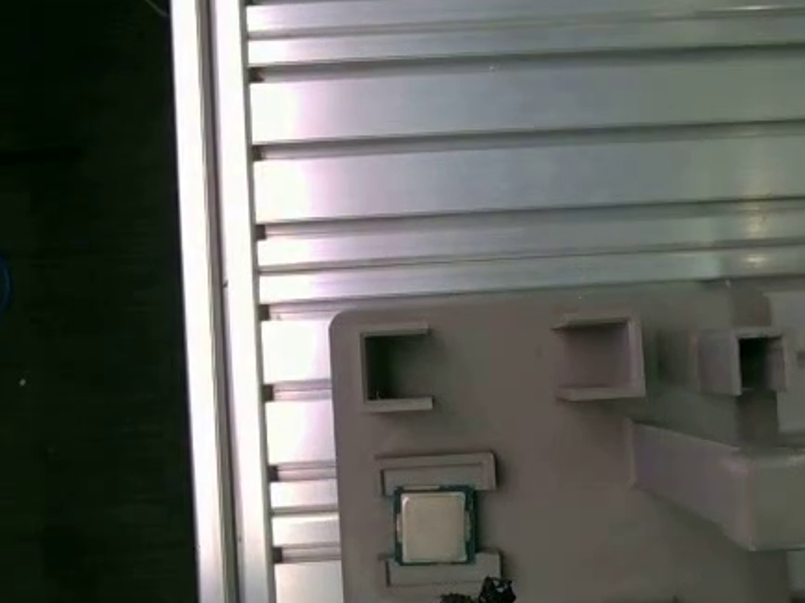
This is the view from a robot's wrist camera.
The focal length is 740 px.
[request] The small square silvery cpu seen at (436,518) width?
[reply] That'd be about 0.036 metres.
[request] Tell me the distance between the camera and the small square silvery cpu seen at (436,518).
[reply] 0.344 metres.
